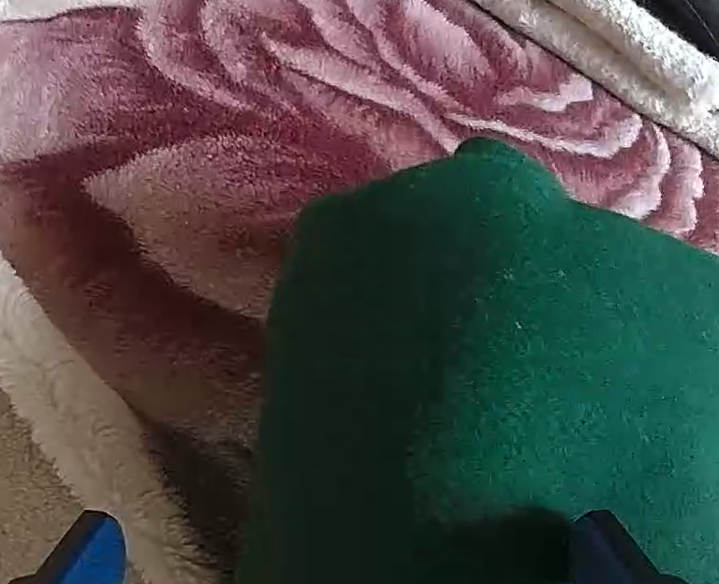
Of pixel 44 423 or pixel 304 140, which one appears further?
pixel 304 140

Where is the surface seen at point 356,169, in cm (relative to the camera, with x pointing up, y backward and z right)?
(5.5, -25.5, -0.1)

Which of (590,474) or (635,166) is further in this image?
(635,166)

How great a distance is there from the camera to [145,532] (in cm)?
15.8

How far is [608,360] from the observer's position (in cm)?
11.2

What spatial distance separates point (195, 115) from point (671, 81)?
0.278 meters

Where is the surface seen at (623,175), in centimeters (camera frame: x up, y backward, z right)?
(6.9, -30.2, 15.1)

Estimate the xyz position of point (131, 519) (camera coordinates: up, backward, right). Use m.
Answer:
(-0.070, -0.159, -0.071)

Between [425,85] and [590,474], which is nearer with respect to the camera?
[590,474]

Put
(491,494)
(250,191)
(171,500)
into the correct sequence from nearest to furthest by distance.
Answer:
(491,494) → (171,500) → (250,191)

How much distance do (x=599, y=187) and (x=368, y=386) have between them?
0.237m

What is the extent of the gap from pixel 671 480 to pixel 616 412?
2.1cm

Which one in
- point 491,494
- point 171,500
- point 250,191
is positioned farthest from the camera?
point 250,191

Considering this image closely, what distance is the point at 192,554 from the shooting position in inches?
6.26

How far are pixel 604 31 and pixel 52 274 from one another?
1.071ft

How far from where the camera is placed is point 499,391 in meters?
0.106

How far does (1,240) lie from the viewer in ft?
0.673

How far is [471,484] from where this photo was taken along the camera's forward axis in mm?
99

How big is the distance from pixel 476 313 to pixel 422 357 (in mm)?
14

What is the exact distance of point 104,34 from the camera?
0.865 feet

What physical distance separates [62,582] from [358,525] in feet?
0.177

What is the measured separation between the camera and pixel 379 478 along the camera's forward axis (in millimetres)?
101

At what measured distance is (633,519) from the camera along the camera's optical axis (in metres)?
0.102
